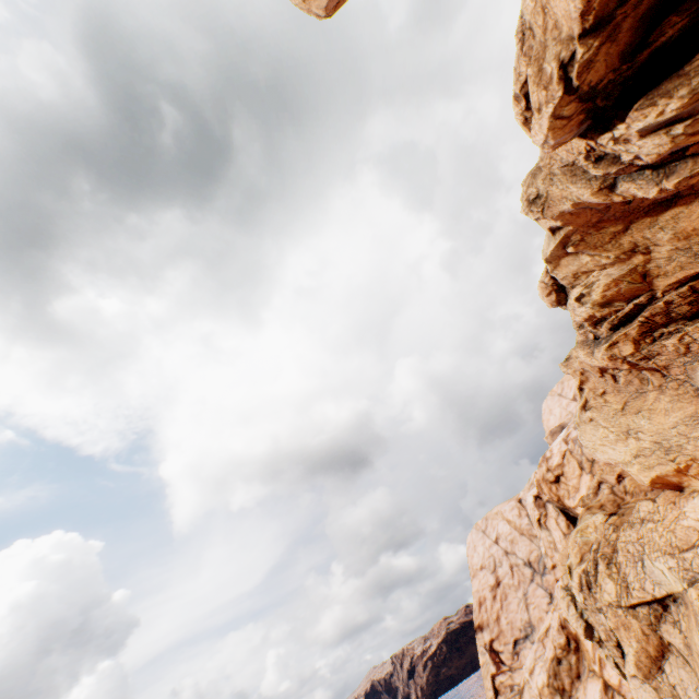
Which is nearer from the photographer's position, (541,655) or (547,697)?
(547,697)

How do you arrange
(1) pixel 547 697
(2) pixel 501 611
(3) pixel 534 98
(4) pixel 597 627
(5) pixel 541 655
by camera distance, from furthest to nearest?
(2) pixel 501 611
(5) pixel 541 655
(1) pixel 547 697
(4) pixel 597 627
(3) pixel 534 98

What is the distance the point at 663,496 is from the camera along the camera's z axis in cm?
3494

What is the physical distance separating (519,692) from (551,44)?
89.5 metres

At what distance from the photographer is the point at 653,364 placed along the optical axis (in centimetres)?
2838

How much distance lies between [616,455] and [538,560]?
48560 millimetres

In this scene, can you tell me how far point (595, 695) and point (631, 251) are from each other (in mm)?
52609

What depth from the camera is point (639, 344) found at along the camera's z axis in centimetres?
2805

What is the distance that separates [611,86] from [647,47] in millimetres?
1397

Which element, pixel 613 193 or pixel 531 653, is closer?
pixel 613 193

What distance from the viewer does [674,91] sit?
11.3 metres

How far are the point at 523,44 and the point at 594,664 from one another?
64252mm

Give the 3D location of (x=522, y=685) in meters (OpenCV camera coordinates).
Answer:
(30.32, 58.83, 61.22)

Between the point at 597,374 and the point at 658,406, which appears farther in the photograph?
the point at 597,374

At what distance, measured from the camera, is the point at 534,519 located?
64875mm

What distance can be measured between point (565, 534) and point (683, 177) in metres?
59.9

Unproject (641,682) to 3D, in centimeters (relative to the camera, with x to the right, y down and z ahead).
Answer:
(2561, 2916, 3064)

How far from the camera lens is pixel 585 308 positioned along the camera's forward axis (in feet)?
95.7

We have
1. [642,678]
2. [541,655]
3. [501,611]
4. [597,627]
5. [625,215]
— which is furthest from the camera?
[501,611]

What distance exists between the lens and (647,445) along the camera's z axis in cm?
3397

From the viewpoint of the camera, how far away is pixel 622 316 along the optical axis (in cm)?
2759

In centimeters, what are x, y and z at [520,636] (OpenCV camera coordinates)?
(3469, 5819, 7094)

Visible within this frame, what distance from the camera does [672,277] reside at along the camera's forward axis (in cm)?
2381
